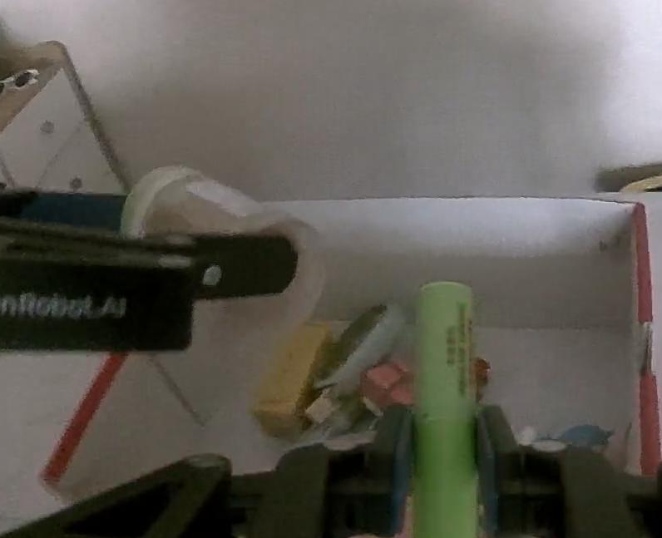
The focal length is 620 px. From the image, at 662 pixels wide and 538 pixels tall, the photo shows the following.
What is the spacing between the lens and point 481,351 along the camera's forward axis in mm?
375

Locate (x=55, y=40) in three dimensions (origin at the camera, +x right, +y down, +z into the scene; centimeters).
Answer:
(-57.8, -45.4, 111.3)

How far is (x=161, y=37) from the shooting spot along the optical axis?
43.15 inches

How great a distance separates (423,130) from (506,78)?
0.192 metres

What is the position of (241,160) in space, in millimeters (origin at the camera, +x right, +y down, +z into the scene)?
(-191, -224, 1278)

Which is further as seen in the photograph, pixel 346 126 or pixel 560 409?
pixel 346 126

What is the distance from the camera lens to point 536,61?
1.035 m

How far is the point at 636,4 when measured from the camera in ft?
3.015

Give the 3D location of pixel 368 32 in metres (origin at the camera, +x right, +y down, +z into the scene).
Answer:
(0.056, -0.420, 1.048)

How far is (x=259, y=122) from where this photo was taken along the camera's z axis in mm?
1206

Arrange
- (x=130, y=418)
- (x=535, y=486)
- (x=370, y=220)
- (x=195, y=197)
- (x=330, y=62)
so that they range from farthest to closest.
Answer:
1. (x=330, y=62)
2. (x=370, y=220)
3. (x=130, y=418)
4. (x=195, y=197)
5. (x=535, y=486)

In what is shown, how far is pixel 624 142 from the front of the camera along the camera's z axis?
1.122 m

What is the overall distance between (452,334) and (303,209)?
22.6 cm

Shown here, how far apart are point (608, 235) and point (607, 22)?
0.842m

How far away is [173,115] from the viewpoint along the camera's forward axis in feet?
3.993

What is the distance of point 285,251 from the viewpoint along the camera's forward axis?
15.6cm

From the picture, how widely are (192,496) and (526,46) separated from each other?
1.085 meters

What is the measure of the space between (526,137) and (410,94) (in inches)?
9.67

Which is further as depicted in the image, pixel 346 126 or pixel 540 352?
pixel 346 126

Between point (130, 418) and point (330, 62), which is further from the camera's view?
point (330, 62)

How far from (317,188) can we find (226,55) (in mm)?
345

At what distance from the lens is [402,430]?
125 mm

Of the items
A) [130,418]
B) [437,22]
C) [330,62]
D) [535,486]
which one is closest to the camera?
[535,486]
